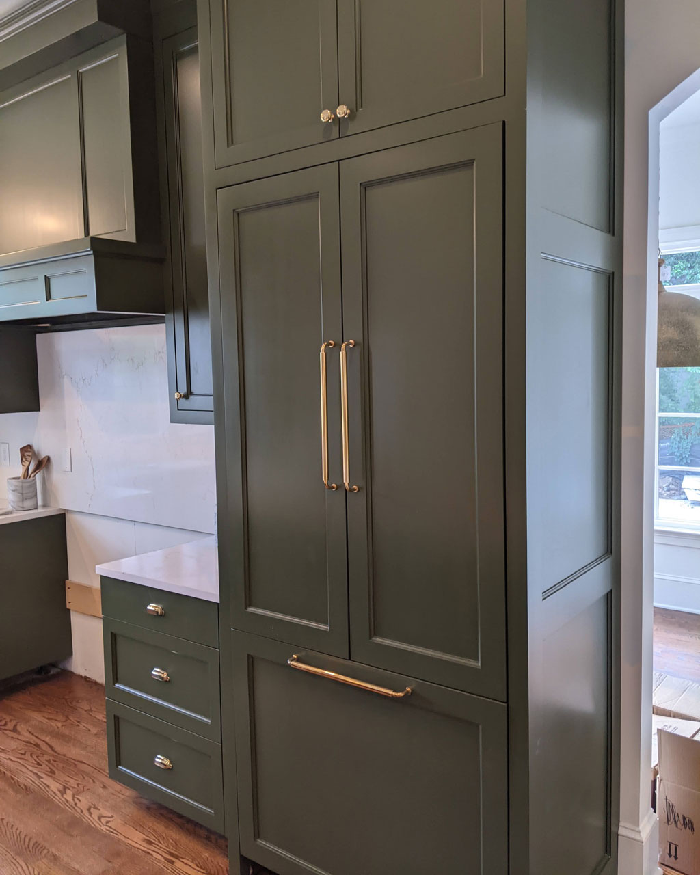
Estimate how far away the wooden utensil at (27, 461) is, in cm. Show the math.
Endpoints: (27, 444), (28, 478)
Actual size ≈ 17.3 cm
Size in the image = sqrt((28 - 27)^2 + (478 - 444)^2) = 34 px
Focal length ≈ 730 px
Depth = focal length * actual size / size in the image = 730 * 17.3 / 34 = 371.4 cm
